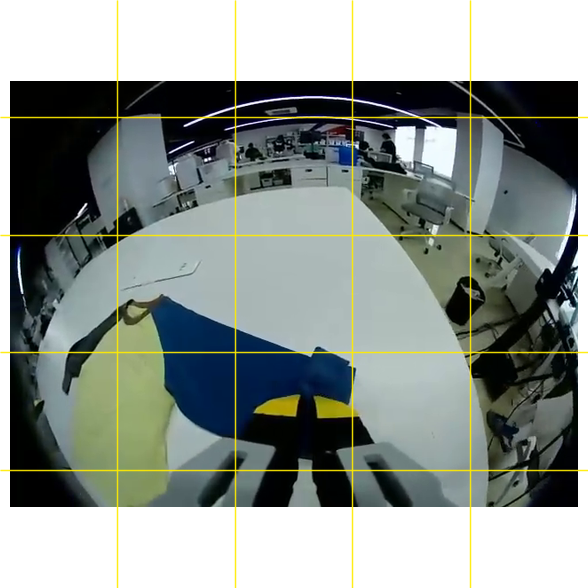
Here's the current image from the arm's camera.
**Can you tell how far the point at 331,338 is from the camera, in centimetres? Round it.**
about 23 cm

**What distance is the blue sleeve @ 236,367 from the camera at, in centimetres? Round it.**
about 20 cm

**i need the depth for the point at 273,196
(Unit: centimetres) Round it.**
about 66 cm

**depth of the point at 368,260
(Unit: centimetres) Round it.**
about 33 cm

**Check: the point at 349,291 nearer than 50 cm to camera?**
yes

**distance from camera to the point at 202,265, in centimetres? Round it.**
about 36 cm

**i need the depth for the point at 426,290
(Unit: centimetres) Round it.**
about 28 cm

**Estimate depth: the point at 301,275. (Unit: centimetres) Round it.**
about 31 cm

